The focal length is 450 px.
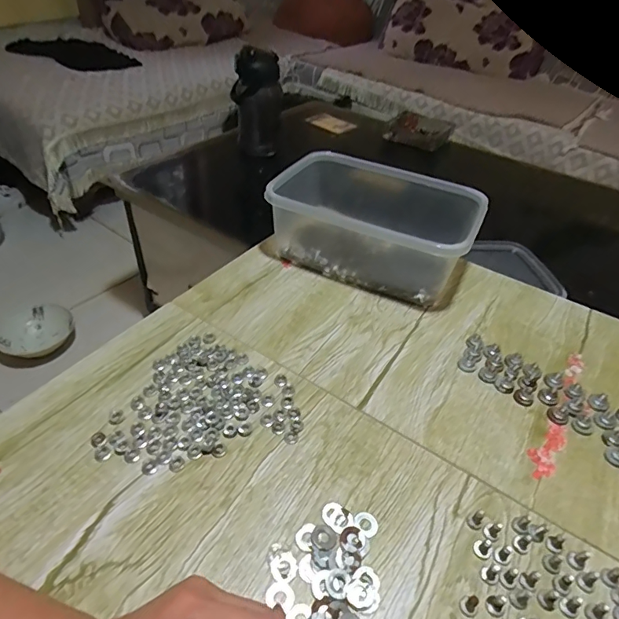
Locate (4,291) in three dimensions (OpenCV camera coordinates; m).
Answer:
(-0.914, -0.055, 1.354)

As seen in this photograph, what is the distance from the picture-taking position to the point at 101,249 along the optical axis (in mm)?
1484

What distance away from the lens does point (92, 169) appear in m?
1.33

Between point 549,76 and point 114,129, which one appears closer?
point 114,129

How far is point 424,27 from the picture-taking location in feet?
6.09

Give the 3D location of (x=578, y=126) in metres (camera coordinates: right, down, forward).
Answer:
(0.851, -0.580, 1.431)

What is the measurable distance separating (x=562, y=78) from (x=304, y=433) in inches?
80.61

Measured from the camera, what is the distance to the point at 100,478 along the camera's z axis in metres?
0.34

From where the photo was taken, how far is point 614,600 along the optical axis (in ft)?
1.00

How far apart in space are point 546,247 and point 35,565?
179.6cm

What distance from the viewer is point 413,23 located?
73.75 inches

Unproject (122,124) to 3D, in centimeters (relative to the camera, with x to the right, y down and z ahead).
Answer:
(-55.8, -55.1, 134.7)

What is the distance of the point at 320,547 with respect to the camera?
318 mm

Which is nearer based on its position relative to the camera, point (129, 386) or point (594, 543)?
point (594, 543)

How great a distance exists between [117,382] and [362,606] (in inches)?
10.71

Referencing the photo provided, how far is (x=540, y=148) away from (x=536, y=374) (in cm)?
124.9

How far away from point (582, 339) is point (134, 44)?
1.87 meters

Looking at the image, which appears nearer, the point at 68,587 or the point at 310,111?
the point at 68,587

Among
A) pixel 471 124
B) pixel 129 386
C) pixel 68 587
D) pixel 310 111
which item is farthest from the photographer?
pixel 471 124

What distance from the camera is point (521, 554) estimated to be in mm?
324

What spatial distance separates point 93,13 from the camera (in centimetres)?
172.2

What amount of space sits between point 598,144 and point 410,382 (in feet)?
4.31

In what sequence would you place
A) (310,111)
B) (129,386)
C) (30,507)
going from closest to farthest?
(30,507) → (129,386) → (310,111)
